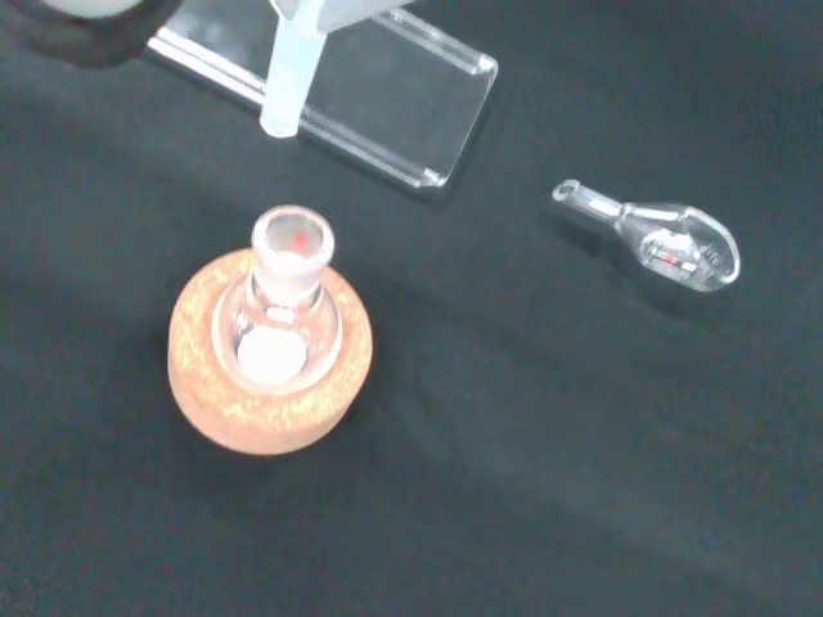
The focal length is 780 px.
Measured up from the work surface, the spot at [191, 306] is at 2.9 cm.
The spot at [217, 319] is 3.2 cm above the work surface.
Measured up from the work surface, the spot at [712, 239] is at 1.7 cm.
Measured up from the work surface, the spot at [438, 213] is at 0.0 cm.
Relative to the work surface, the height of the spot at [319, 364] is 2.8 cm.
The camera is 31.5 cm above the work surface.
